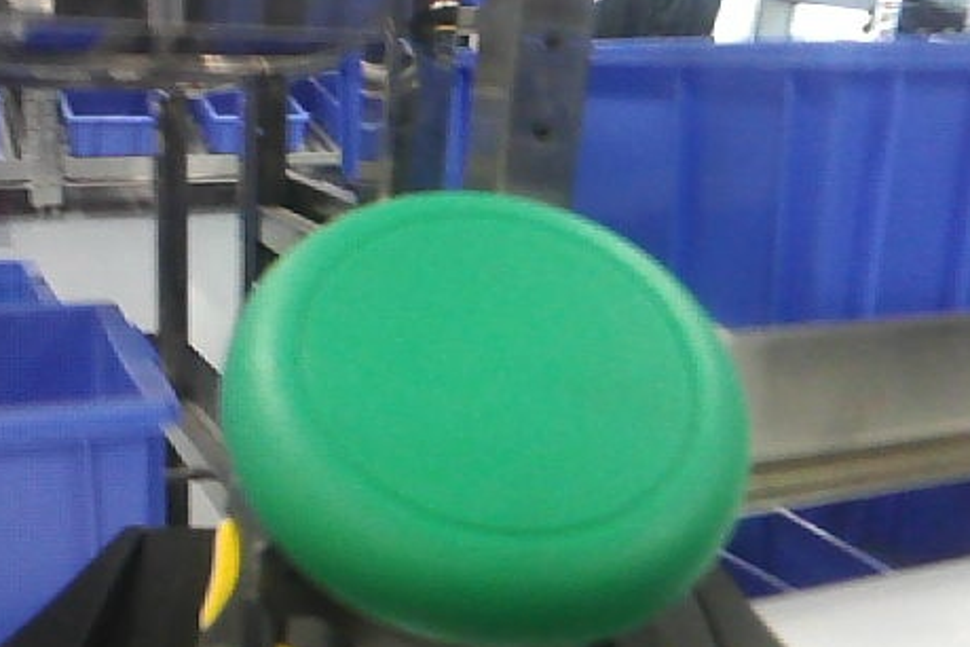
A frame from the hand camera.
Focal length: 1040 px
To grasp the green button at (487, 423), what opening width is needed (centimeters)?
4.0 centimeters

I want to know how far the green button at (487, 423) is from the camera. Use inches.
3.0 inches

